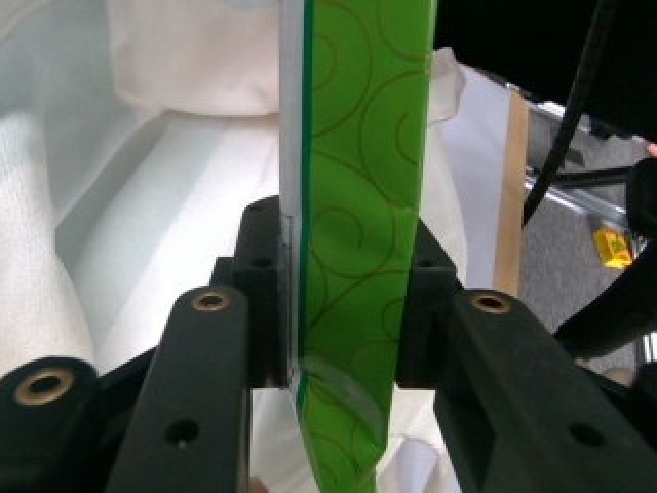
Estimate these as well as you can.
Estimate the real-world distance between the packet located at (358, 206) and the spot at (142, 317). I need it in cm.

18.3 cm

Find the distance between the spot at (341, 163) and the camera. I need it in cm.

7.7 cm

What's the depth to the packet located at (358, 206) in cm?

7.9 cm

